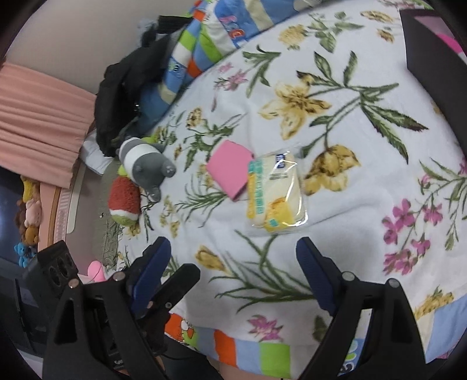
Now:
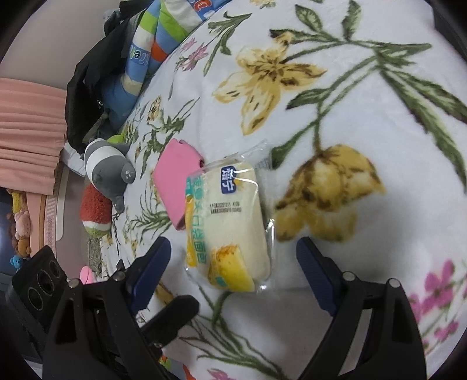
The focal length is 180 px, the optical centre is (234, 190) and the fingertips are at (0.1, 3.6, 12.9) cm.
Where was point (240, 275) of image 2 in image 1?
[287, 215]
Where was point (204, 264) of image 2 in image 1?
[261, 214]
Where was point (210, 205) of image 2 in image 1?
[268, 175]
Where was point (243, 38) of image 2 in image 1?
[276, 73]
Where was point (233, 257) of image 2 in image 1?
[283, 204]
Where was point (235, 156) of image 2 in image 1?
[280, 151]
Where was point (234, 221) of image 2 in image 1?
[283, 183]
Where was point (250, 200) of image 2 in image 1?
[292, 172]
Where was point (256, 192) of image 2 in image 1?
[295, 168]
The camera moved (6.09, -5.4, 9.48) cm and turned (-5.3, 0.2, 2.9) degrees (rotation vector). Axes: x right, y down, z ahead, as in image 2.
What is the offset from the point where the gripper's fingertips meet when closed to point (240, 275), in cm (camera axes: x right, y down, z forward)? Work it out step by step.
In image 1: (287, 215)
Lens distortion: too large to triangulate
Depth by eye ≈ 12.0 cm
Right of the camera ≈ 0.4 cm
Down from the camera ≈ 6.2 cm
From the fingertips = (right, down, depth) − fingertips = (0.4, 6.2, 12.0) − (0.1, 3.6, 12.9) = (0.3, 2.6, -0.9) cm
Would the fingertips close on that exact spot? no
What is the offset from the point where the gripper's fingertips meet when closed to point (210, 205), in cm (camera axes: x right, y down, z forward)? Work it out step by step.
In image 1: (268, 175)
Lens distortion: small
Corrected for the turn = (268, 175) rotated by (5.3, -0.2, -2.9) degrees = (267, 156)
Disparity in x = 267 − 210 = 57 px
Pixels from centre = 267 − 234 = 33 px
Depth = (focal length × move right − pixels from centre × move ahead) / disparity = (180 × 6.09 − 33 × 9.48) / 57 = (1096.2 − 312.84) / 57 = 783.36 / 57 = 13.7 cm
Right of the camera = (x − centre x) × depth / focal length = (210 − 234) × 13.7 / 180 = -1.8 cm
Down from the camera = (y − centre y) × depth / focal length = (205 − 190) × 13.7 / 180 = 1.1 cm
From the fingertips = (right, down, depth) − fingertips = (-1.8, 1.1, 13.7) − (0.1, 3.6, 12.9) = (-1.9, -2.5, 0.8) cm
Would the fingertips close on that exact spot? no
